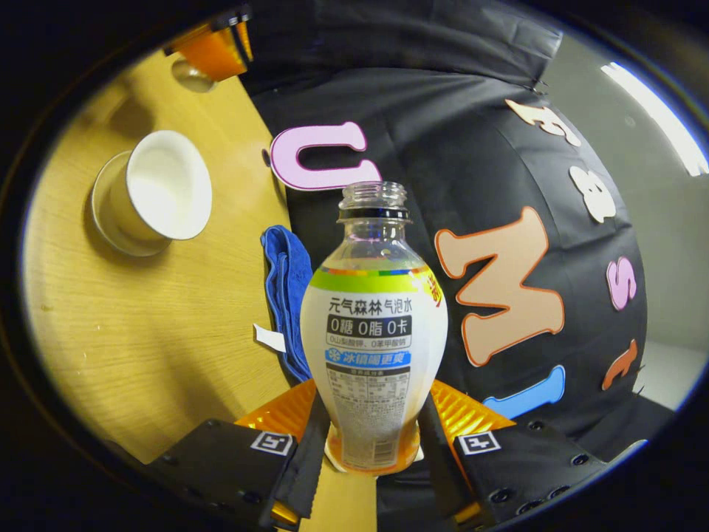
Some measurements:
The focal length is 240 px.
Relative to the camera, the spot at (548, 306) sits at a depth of 467 mm.
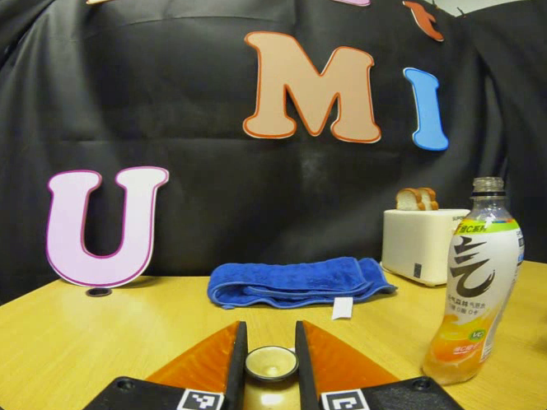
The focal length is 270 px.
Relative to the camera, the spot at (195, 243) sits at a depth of 612 mm.
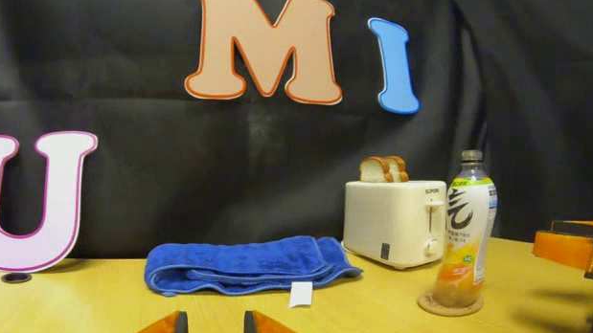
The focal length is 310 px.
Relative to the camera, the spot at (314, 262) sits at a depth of 527 mm.
